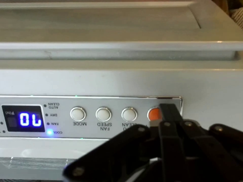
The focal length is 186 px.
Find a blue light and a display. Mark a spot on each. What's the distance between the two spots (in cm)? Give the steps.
Blue light: at (50, 132), depth ≈ 19.4 cm
Display: at (23, 119), depth ≈ 19.1 cm
Difference across the image ≈ 3.0 cm
Depth difference = 19.4 - 19.1 = 0.3 cm
Total distance = √(difference across the image² + depth difference²) = √(3.0² + 0.3²) = 3.0 cm
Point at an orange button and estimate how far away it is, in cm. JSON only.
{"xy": [153, 114], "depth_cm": 18.3}
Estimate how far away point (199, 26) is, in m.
0.199
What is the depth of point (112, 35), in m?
0.184
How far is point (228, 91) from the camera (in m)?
0.175
